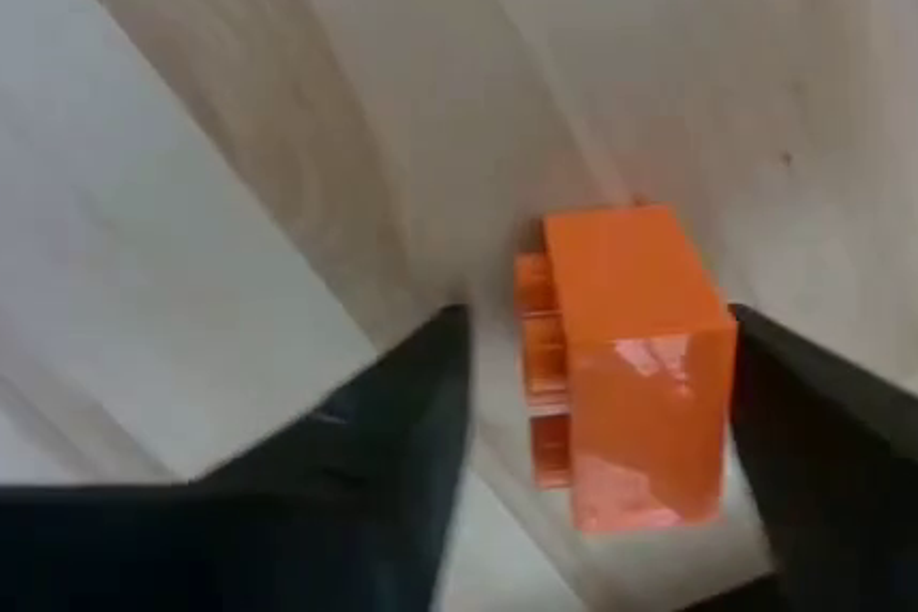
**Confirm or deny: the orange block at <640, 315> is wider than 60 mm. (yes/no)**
No

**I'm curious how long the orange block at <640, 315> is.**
About 43 mm

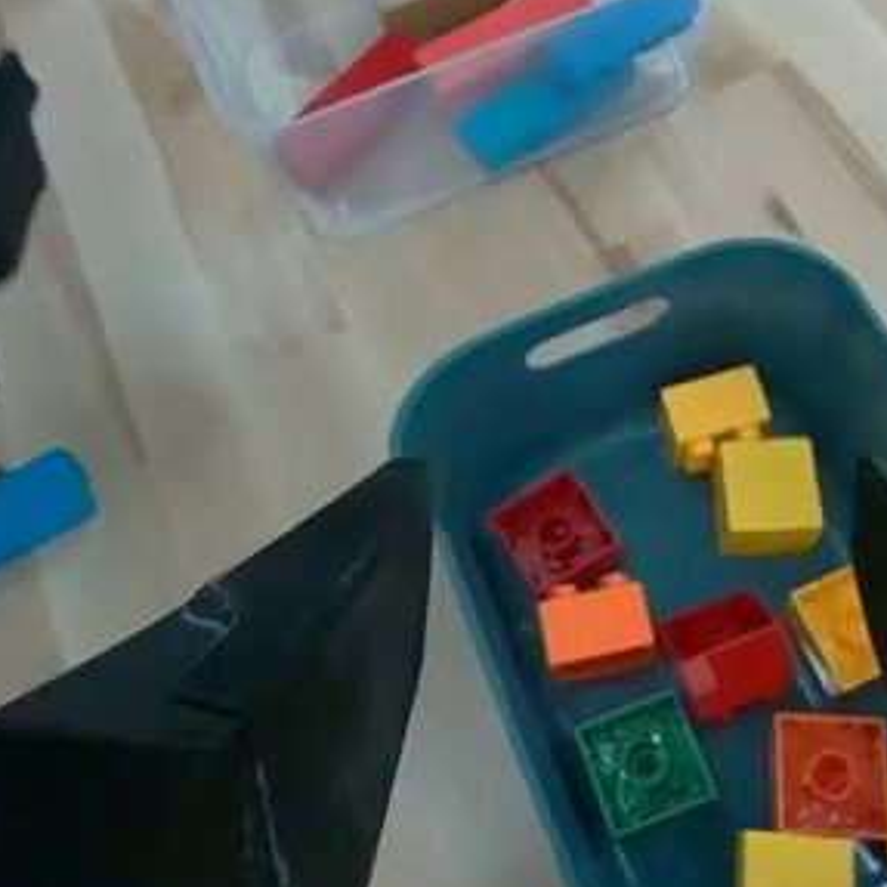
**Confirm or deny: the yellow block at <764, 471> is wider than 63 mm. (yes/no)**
No

